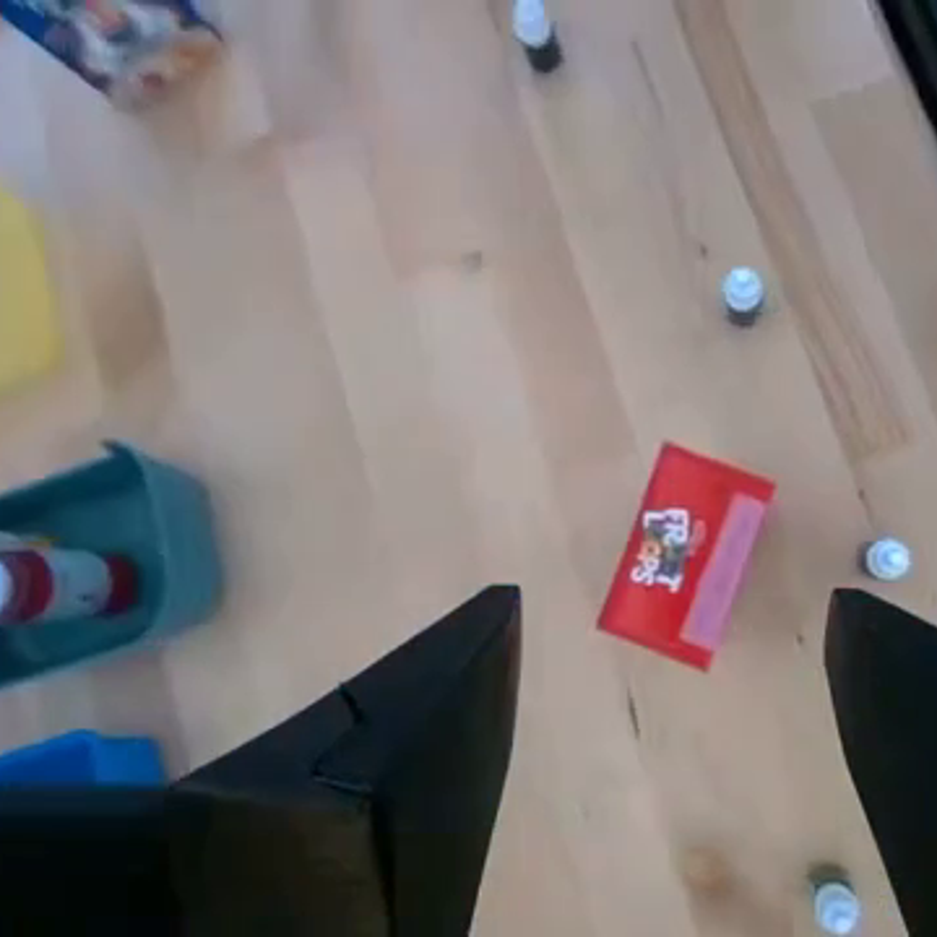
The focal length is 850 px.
After spinning the image a full circle, would the red squeeze bottle @ (16, 586) lie right or left of centre?

Left

In a left-to-right scan of the image, is the teal tray @ (126, 506) met before or after the midpoint?

Before

To keep clear of the red squeeze bottle @ (16, 586), should the operator jog the gripper to the left or right, as seen in the camera image?

Right

